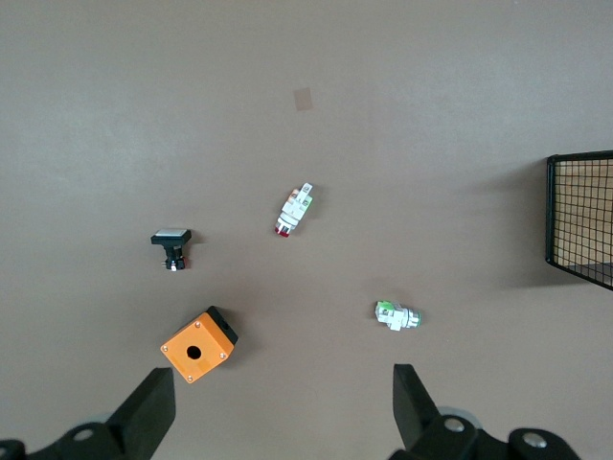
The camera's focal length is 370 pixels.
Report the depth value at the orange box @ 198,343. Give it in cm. 53.4 centimetres
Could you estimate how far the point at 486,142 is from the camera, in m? 0.524 metres
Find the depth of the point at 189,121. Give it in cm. 54.3 centimetres
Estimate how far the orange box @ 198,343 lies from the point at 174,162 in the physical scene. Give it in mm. 269 millimetres
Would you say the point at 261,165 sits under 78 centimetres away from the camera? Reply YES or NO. YES
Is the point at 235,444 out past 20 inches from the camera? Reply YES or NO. YES
